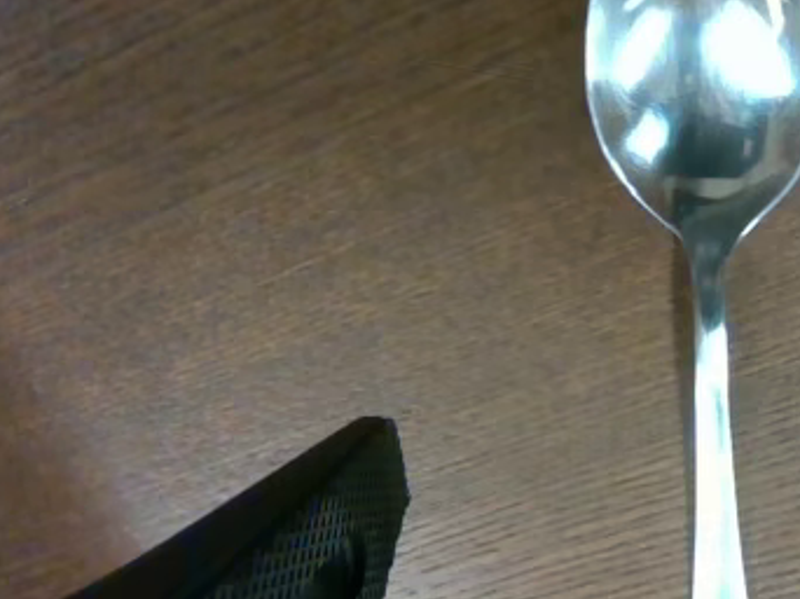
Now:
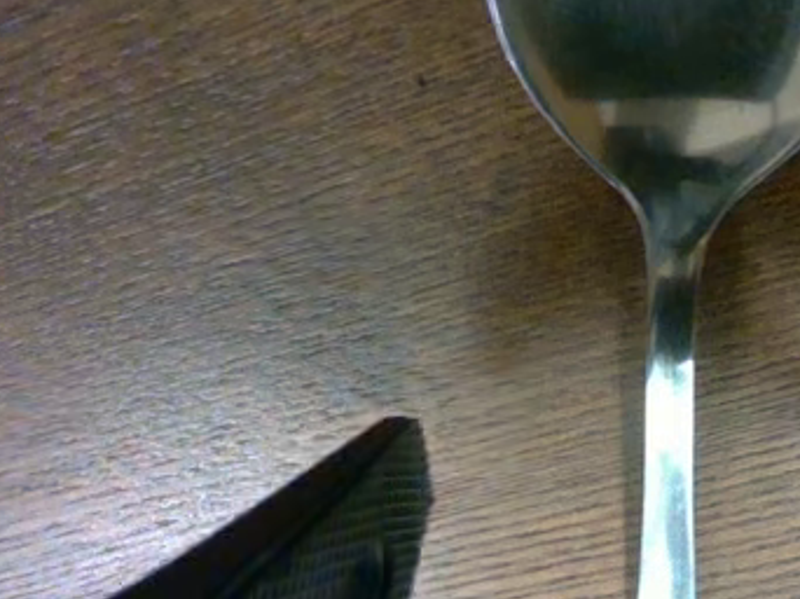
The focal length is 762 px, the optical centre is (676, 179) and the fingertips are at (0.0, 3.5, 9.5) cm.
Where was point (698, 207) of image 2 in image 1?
[723, 234]
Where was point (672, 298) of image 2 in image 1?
[708, 297]
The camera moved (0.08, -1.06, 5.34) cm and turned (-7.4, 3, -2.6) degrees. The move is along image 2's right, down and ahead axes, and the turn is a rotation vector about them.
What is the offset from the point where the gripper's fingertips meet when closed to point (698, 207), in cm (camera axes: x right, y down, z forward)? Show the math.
Match in image 1: (723, 234)
Lens distortion: small
Corrected for the turn = (723, 234) rotated by (7.4, -3, 2.6) degrees = (683, 137)
Shift in y = 137 - 207 = -70 px
Pixels from centre = 137 - 179 = -42 px
Depth = (focal length · move down - pixels from centre · move ahead) / shift = (762 · (-1.06) - (-42) · 5.34) / (-70) = (-807.72 - (-224.28)) / (-70) = -583.44 / (-70) = 8.3 cm
Right of the camera = (x - centre x) · depth / focal length = (698 - 676) · 8.3 / 762 = 0.2 cm
Down from the camera = (y - centre y) · depth / focal length = (207 - 179) · 8.3 / 762 = 0.3 cm
Offset = (right, down, depth) - fingertips = (0.2, 0.3, 8.3) - (0.0, 3.5, 9.5) = (0.2, -3.2, -1.2) cm
Between the fingers? no
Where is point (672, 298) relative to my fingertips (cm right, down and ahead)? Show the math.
Match in image 1: (708, 297)
Lens distortion: small
Corrected for the turn = (708, 297) rotated by (7.4, -3, 2.6) degrees = (665, 198)
Shift in y = 198 - 298 = -100 px
Pixels from centre = 198 - 179 = 19 px
Depth = (focal length · move down - pixels from centre · move ahead) / shift = (762 · (-1.06) - 19 · 5.34) / (-100) = (-807.72 - 101.46) / (-100) = -909.18 / (-100) = 9.1 cm
Right of the camera = (x - centre x) · depth / focal length = (672 - 676) · 9.1 / 762 = 0.0 cm
Down from the camera = (y - centre y) · depth / focal length = (298 - 179) · 9.1 / 762 = 1.4 cm
Offset = (right, down, depth) - fingertips = (0.0, 1.4, 9.1) - (0.0, 3.5, 9.5) = (0.0, -2.1, -0.4) cm
Between the fingers? no
